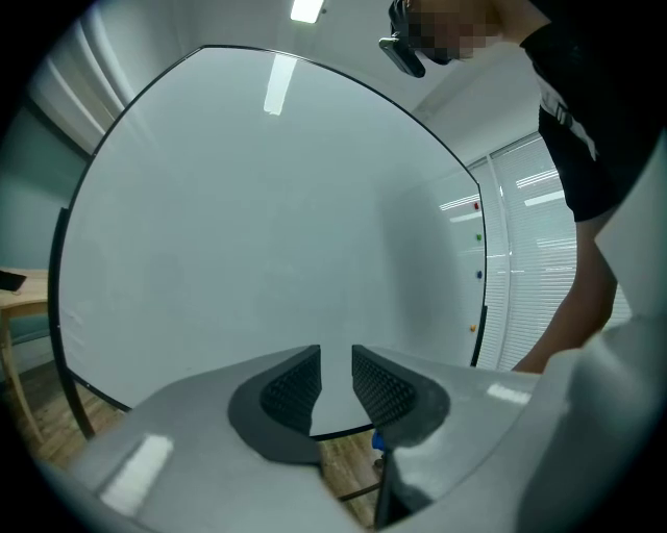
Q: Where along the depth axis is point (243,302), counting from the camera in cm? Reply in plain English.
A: Around 16.8cm.
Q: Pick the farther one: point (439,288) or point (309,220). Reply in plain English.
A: Point (439,288), I'd say.
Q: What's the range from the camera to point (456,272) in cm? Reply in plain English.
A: 33.2cm, roughly.
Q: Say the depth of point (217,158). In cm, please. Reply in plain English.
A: About 15.8cm from the camera.
